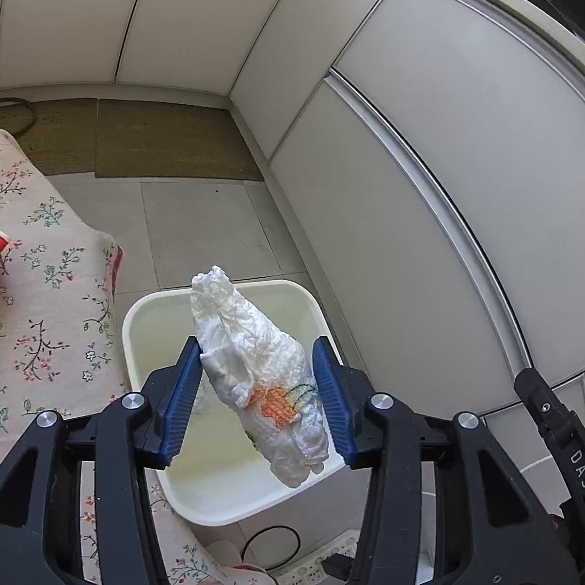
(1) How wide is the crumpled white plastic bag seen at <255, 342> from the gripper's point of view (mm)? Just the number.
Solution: 37
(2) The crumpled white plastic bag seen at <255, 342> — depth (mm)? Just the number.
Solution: 107
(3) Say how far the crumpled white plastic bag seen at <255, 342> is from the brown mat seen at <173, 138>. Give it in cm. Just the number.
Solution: 86.6
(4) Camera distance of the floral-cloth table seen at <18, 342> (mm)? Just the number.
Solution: 193
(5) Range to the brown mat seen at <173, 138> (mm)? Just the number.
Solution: 814
